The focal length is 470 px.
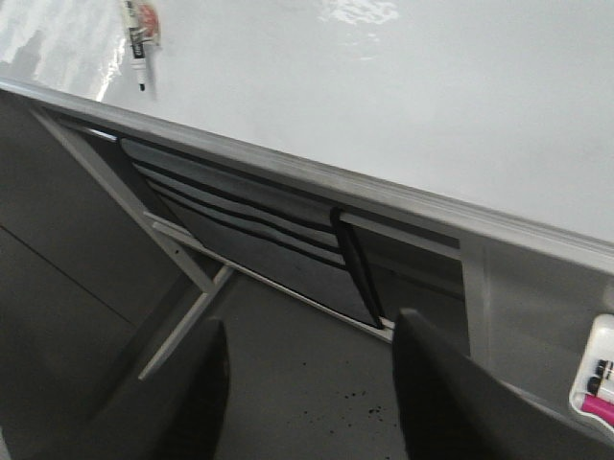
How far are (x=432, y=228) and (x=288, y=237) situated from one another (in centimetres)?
25.4

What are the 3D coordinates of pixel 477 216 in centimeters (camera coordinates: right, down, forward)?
(11.0, -0.3, 31.3)

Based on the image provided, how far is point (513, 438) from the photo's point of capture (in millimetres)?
64

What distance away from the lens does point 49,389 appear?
108.1 centimetres

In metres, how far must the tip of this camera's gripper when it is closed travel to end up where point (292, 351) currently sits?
1.118

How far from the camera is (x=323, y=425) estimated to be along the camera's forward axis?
3.500ft

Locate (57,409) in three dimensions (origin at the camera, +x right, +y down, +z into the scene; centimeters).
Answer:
(-59.8, 44.7, 111.6)

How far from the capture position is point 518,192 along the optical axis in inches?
11.54

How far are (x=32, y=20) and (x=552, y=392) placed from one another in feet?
2.528

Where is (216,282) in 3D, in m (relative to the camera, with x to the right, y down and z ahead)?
(-0.255, 0.168, 1.267)

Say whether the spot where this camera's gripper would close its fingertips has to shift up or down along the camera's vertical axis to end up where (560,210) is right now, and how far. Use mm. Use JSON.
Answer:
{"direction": "up", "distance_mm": 37}

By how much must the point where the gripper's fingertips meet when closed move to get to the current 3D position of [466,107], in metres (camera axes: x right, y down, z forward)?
(0.097, -0.102, 0.179)

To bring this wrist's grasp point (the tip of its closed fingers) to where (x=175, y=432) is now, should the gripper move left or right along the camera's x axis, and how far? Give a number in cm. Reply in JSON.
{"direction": "left", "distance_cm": 2.2}

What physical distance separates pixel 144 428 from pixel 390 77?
0.294 meters

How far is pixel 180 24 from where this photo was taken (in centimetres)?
42.8

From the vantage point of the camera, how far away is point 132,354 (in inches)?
48.46

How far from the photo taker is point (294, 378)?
3.780 ft

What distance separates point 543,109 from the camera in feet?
0.886

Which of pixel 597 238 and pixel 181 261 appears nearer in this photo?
pixel 597 238

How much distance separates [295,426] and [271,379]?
13.1 cm

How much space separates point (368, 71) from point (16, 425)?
1142 mm

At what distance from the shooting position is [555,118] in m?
0.268

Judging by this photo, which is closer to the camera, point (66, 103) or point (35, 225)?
point (66, 103)

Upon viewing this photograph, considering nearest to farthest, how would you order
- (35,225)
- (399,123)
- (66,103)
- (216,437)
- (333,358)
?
(216,437) → (399,123) → (66,103) → (35,225) → (333,358)

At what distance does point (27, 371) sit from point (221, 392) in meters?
1.124

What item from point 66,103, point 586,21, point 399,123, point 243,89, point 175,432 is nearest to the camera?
point 175,432

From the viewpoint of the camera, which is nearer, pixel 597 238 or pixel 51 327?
pixel 597 238
